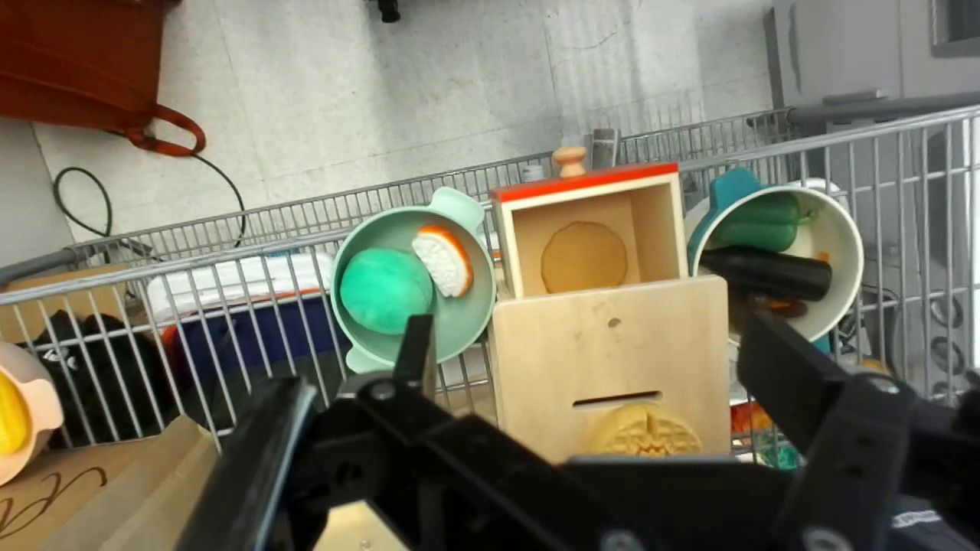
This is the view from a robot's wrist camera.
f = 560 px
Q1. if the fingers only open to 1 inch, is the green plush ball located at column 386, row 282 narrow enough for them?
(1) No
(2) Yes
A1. (1)

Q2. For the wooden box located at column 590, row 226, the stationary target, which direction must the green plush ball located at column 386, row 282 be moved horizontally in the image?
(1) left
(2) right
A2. (2)

